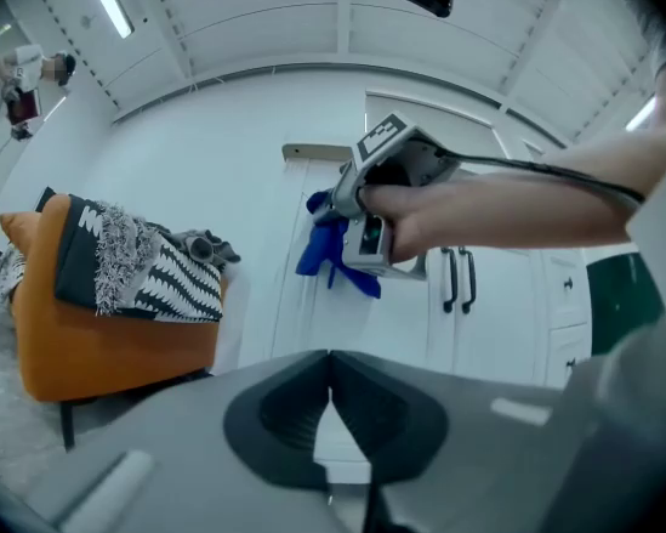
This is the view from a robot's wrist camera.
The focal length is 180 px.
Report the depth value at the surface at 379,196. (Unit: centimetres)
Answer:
Approximately 15.9cm
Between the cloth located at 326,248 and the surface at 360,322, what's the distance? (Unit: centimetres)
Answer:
Approximately 12.5cm
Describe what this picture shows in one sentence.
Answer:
A wide-angle view from a gripper shows a person's hand operating another handheld gripper that holds a blue cloth in front of white cabinets, with an orange chair draped in a patterned throw to the left.
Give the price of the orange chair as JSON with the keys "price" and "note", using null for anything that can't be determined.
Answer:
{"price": null, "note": "The chair's price can't be told from the photo."}
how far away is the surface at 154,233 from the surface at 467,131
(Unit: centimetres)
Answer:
Approximately 239.2cm
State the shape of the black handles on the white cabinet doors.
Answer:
Long and bar-like, with curved ends
